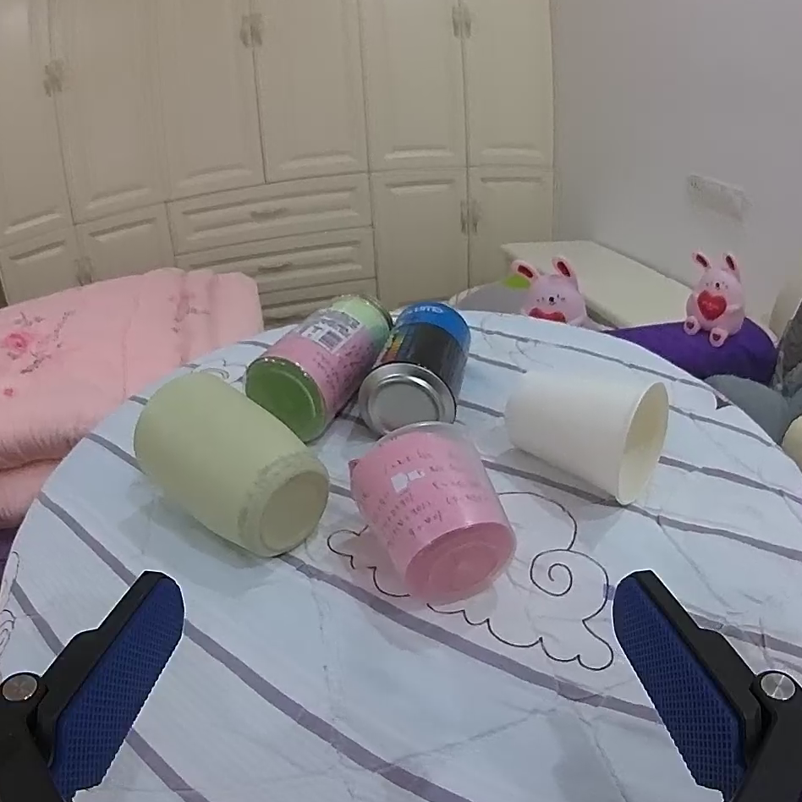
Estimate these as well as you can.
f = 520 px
What's the minimum gripper opening that fits around the white paper cup seen at (606, 428)?
=> 0.061 meters
Camera-to-green-and-pink can seen at (314, 370) range?
=> 0.332 meters
